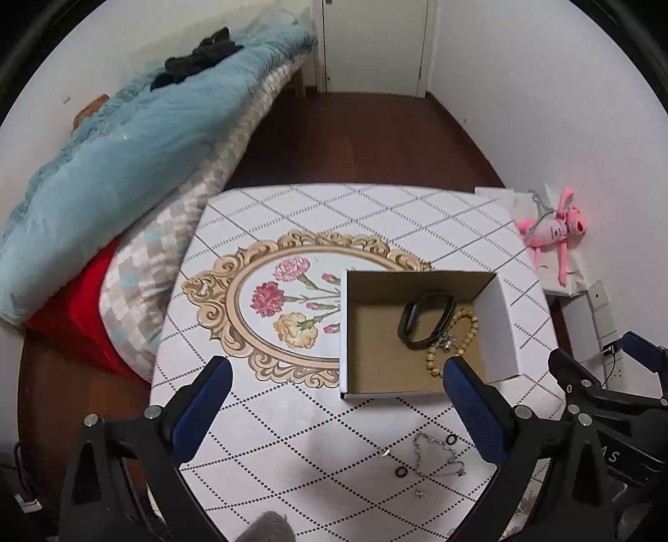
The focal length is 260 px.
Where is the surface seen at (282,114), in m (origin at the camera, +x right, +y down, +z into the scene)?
(-0.375, -1.190, 1.497)

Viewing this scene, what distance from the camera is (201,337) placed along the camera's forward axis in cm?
29.1

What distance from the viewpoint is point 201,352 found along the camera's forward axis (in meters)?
0.281

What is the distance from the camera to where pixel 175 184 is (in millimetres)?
398

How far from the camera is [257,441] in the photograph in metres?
0.232

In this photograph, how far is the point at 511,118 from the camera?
31.26 inches

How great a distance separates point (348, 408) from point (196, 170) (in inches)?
20.68

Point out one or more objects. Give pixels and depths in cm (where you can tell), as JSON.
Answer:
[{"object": "thin chain", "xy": [438, 457]}, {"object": "bench", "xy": [334, 217], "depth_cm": 38.4}]

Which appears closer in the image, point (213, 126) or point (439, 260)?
point (439, 260)

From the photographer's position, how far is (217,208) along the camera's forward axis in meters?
0.404

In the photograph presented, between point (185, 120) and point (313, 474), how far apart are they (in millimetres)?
613

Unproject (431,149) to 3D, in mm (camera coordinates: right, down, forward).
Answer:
(552, -774, 1261)

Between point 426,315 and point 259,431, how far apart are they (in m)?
0.237

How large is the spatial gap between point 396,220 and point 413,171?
3.066ft

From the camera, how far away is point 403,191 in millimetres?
413

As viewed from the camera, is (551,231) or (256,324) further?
(551,231)

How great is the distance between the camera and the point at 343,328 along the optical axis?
22.3 cm

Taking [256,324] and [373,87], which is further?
[373,87]
